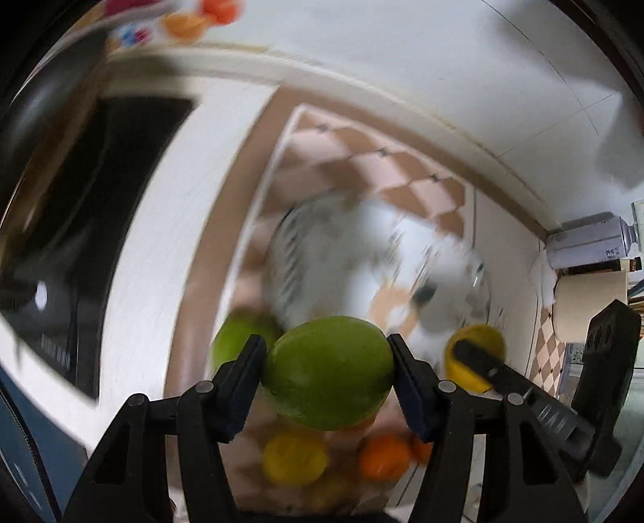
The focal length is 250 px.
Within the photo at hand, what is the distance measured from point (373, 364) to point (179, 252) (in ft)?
0.708

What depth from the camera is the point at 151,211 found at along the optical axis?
210 millimetres

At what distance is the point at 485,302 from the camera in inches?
10.48

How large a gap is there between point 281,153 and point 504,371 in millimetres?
275

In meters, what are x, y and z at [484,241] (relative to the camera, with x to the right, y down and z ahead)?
(0.238, -0.046, 0.309)

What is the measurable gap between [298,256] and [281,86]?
23.5cm

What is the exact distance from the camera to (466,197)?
0.308m

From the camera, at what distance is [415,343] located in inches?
10.11

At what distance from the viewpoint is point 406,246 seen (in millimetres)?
265

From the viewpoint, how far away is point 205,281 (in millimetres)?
220

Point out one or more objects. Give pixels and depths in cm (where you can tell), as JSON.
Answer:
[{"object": "yellow fruit", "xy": [294, 463], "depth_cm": 17.0}, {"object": "orange", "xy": [384, 461], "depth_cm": 19.9}, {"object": "smooth green fruit", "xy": [328, 372], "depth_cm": 7.8}, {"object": "paper roll", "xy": [592, 302]}, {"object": "dark induction hob", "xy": [81, 225]}, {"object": "spray can", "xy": [588, 241]}]

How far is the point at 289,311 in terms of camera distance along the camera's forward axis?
0.220 meters

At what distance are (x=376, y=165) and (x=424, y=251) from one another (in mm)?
117

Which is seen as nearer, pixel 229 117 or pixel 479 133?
pixel 229 117

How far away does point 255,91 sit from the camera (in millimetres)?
247

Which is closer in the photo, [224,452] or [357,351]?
[357,351]

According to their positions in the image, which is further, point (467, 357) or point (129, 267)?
point (129, 267)

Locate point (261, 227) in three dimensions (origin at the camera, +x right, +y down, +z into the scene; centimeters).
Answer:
(-6.1, -4.5, 23.7)
